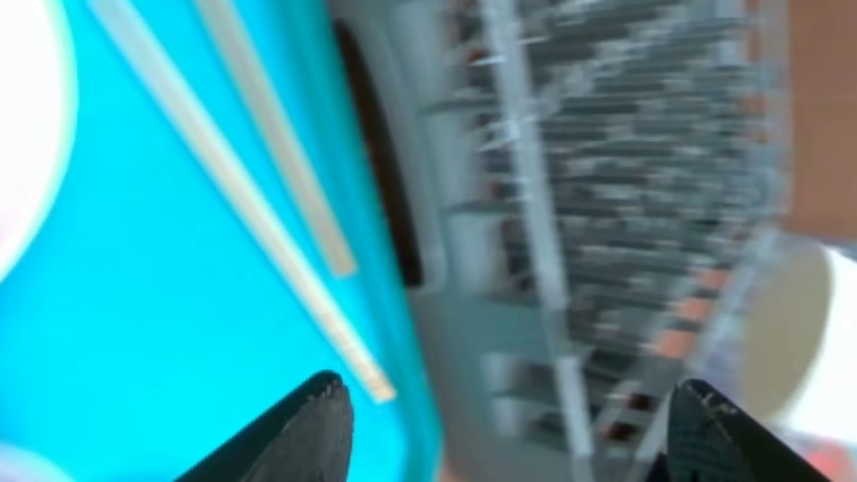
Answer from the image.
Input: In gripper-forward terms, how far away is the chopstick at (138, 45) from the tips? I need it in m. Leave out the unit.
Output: 0.164
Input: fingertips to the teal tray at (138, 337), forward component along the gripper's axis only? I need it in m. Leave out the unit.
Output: 0.118
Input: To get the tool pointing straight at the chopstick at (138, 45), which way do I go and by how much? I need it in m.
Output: 0.142 left, 0.014 up
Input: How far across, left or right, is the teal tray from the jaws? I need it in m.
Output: 0.144 left
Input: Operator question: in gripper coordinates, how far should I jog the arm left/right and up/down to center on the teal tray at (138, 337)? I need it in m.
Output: 0.144 left, 0.088 down
